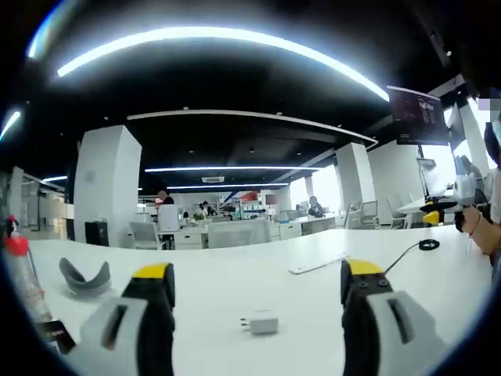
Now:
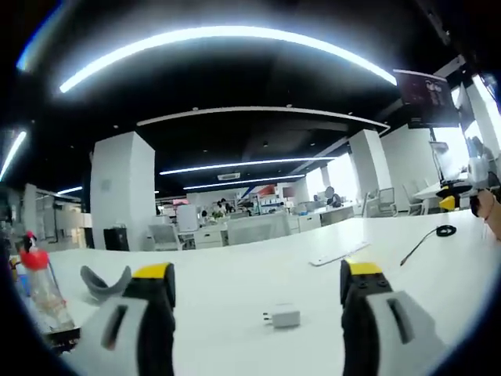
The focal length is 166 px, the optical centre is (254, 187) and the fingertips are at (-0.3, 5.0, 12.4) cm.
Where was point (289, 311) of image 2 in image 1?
[268, 318]
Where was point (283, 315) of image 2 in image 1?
[261, 321]
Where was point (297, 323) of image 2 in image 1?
[275, 330]
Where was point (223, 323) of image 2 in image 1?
[201, 327]
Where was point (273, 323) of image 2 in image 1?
[251, 329]
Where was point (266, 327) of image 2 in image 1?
[244, 333]
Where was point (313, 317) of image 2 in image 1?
[291, 324]
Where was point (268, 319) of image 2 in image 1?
[246, 325]
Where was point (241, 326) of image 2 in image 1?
[219, 330]
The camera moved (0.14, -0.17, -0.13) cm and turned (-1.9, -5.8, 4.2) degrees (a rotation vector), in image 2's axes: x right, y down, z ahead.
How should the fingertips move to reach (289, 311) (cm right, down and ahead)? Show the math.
Match in image 1: (268, 318)
Lens distortion: too large to triangulate
Depth ≈ 20.8 cm
Right of the camera ≈ 5.7 cm
Down from the camera ≈ 20.2 cm
Offset = (right, down, depth) - fingertips = (5.7, 20.2, 20.8) - (-0.3, 5.0, 12.4) = (6.0, 15.2, 8.4) cm
Between the fingers? no
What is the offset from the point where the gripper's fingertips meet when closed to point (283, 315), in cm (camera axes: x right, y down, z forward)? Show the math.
Match in image 1: (261, 321)
Lens distortion: too large to triangulate
Depth ≈ 20.7 cm
Right of the camera ≈ 4.7 cm
Down from the camera ≈ 20.8 cm
Offset = (right, down, depth) - fingertips = (4.7, 20.8, 20.7) - (-0.3, 5.0, 12.4) = (5.0, 15.8, 8.3) cm
Between the fingers? no
